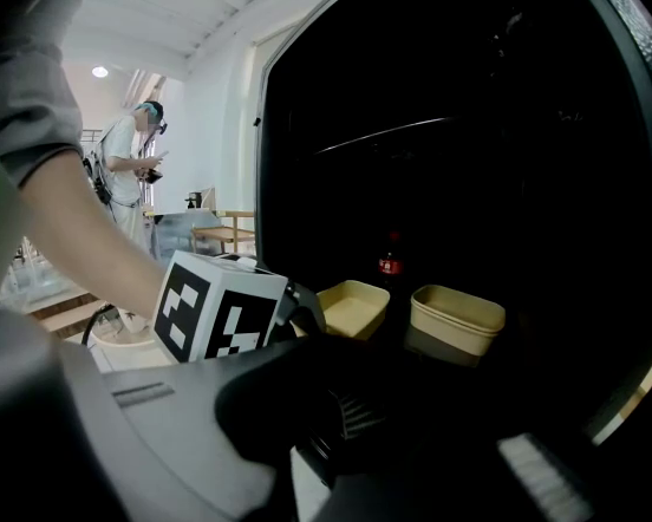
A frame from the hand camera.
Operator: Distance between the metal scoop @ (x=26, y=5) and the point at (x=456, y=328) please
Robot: I don't see a metal scoop.
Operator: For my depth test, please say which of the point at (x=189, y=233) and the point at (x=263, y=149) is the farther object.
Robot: The point at (x=189, y=233) is deeper.
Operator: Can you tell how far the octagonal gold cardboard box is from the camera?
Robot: No octagonal gold cardboard box in view, so I can't say.
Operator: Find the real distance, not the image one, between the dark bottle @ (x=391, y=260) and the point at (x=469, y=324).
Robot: About 7.6 inches apart.
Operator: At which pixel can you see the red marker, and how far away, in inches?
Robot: I don't see a red marker.
